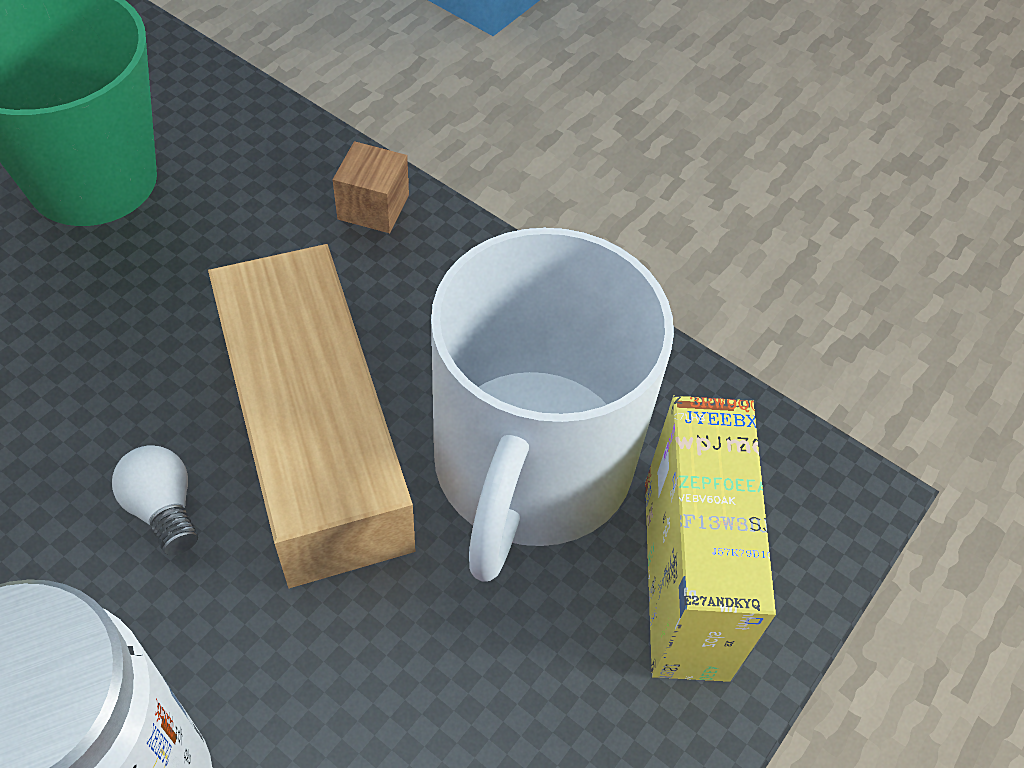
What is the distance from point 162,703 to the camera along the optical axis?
0.295 metres

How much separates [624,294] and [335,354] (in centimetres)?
11.4

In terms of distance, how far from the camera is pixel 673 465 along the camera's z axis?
1.217 ft

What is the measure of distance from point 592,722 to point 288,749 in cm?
10.7

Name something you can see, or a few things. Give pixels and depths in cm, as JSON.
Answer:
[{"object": "mug", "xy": [543, 356], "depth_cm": 44.8}, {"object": "box", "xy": [707, 541], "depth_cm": 34.8}]

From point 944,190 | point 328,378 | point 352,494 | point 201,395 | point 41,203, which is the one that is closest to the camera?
point 352,494

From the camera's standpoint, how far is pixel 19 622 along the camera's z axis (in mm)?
269

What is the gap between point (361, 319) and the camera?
1.556 ft

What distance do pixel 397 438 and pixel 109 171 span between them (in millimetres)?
178

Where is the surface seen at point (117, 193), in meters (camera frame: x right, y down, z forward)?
(-0.180, -0.087, 0.485)

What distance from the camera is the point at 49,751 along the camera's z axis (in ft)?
0.827

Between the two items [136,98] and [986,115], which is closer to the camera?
[136,98]

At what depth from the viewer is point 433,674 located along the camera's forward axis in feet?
1.267

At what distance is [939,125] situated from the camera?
170.1cm

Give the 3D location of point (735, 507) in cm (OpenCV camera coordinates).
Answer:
(7.5, 4.1, 35.5)

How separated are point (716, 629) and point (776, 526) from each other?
0.300 feet

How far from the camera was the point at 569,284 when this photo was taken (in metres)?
0.407

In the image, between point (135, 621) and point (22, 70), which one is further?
point (22, 70)
